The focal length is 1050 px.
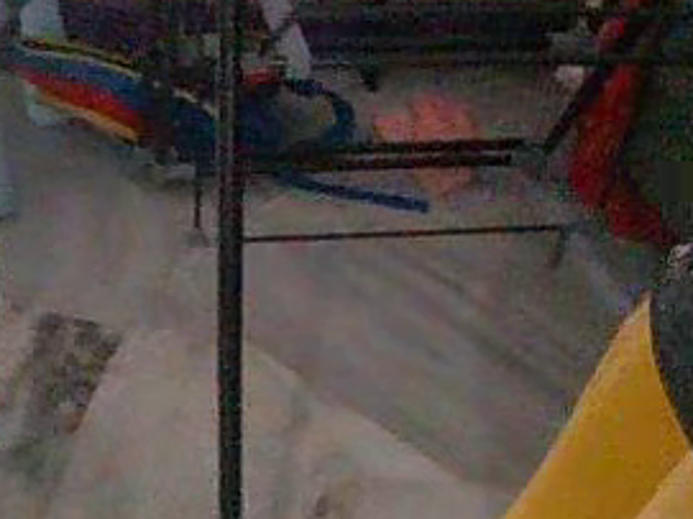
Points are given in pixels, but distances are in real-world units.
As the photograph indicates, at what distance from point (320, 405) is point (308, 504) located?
0.394 ft

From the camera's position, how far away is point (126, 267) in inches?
46.31

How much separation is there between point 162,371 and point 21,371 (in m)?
0.14

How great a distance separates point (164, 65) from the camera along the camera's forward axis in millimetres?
1111

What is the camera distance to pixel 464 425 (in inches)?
42.16

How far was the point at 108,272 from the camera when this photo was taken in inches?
46.06

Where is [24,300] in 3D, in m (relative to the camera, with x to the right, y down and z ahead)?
(-0.352, 0.045, 1.123)

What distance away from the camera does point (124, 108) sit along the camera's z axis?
1.19 m

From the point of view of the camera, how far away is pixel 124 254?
3.917ft

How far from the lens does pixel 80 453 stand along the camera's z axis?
98.7 centimetres

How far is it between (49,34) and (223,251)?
0.71m

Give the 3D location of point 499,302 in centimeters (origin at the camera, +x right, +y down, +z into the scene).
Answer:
(17.2, 4.8, 121.1)

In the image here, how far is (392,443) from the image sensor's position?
104.3 centimetres

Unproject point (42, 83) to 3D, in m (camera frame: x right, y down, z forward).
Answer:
(-0.360, -0.209, 1.205)

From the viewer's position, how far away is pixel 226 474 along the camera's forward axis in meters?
0.72
